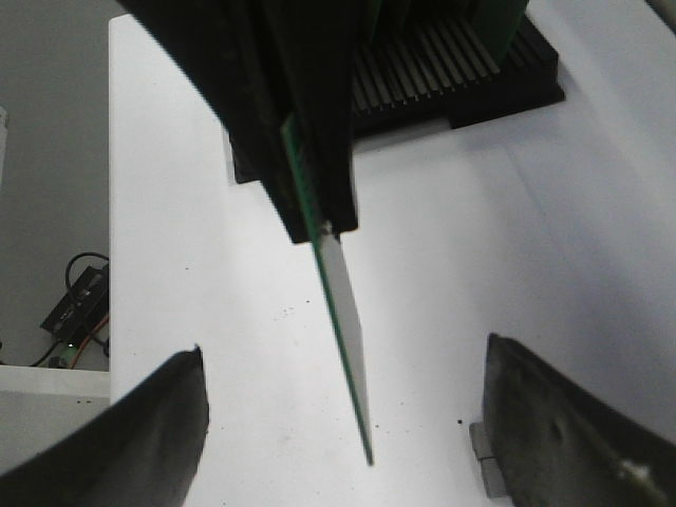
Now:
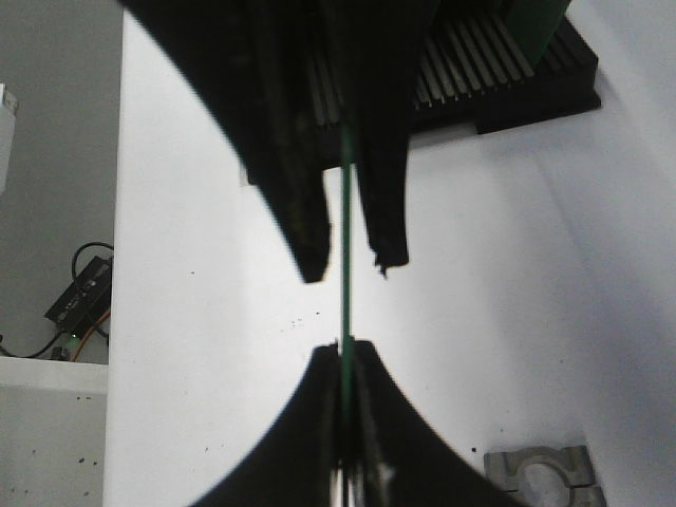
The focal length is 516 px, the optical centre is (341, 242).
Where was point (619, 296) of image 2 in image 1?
[587, 272]
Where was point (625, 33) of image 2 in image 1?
[588, 27]
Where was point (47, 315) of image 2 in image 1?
[43, 325]
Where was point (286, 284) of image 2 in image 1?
[276, 275]
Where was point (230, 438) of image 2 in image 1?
[229, 421]
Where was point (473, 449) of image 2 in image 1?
[459, 421]
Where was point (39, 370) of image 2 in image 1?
[39, 377]
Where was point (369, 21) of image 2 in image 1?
moved
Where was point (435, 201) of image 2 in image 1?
[415, 192]
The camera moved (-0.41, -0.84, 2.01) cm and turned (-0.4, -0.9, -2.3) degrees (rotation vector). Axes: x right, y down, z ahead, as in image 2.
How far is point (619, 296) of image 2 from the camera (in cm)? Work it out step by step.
Same point in image 1: (587, 272)
Lens distortion: small
Corrected for the turn = (587, 272) rotated by (0.4, 0.9, 2.3) degrees = (596, 279)
Parallax in x = 596 - 619 = -23 px
Pixels from centre = 596 - 341 = 255 px
Depth = (focal length × move right - pixels from centre × move ahead) / parallax = (516 × (-0.41) - 255 × 2.01) / (-23) = (-211.56 - 512.55) / (-23) = -724.11 / (-23) = 31.5 cm
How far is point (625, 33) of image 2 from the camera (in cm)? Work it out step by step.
Same point in image 1: (588, 27)
Lens distortion: small
Corrected for the turn = (588, 27) rotated by (0.4, 0.9, 2.3) degrees = (607, 31)
Parallax in x = 607 - 625 = -18 px
Pixels from centre = 607 - 341 = 266 px
Depth = (focal length × move right - pixels from centre × move ahead) / parallax = (516 × (-0.41) - 266 × 2.01) / (-18) = (-211.56 - 534.66) / (-18) = -746.22 / (-18) = 41.5 cm
